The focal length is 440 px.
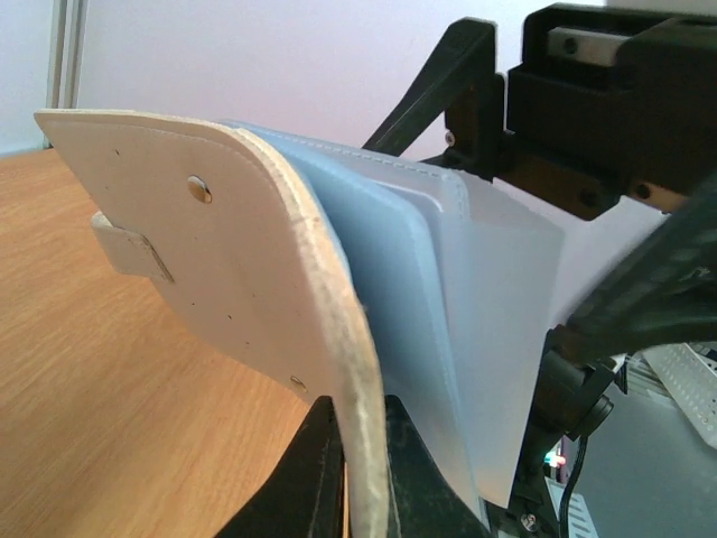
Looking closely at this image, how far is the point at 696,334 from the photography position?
11.0cm

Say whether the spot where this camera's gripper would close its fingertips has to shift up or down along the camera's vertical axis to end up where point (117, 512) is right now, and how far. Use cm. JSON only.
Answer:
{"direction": "down", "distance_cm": 12.8}

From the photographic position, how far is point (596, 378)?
1.275 ft

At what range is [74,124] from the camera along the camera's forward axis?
0.120 metres

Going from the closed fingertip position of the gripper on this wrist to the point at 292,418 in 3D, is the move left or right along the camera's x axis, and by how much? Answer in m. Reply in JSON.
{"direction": "left", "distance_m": 0.058}

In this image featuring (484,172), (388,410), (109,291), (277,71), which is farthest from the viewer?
(277,71)

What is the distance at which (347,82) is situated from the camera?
0.633 m

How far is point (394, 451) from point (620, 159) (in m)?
0.137

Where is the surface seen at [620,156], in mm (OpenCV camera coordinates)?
(92, -38, 151)

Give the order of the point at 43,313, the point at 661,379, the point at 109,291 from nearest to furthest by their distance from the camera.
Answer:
the point at 43,313 < the point at 109,291 < the point at 661,379

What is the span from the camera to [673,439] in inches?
24.93

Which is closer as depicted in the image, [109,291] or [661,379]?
[109,291]

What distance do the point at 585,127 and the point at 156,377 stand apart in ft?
1.246

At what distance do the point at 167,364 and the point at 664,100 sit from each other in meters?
0.409

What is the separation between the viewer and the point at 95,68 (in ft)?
2.210

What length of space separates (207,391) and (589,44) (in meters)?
0.380

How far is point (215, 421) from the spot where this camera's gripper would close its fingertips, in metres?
0.317

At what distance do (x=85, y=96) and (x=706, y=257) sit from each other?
2.722 feet

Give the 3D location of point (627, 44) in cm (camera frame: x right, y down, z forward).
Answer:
(8.0, -6.5, 12.7)

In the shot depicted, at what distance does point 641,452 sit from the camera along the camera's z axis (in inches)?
22.53

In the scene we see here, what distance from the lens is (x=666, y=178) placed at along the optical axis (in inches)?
5.56

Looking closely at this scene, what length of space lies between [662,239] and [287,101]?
2.076 feet

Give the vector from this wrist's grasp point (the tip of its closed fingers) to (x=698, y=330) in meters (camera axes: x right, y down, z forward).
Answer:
(0.086, -0.018, 0.014)

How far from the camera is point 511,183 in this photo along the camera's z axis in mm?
194

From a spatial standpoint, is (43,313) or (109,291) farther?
(109,291)

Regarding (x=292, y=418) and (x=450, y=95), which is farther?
(x=292, y=418)

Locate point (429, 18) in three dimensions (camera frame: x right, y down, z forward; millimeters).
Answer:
(101, -333, 586)
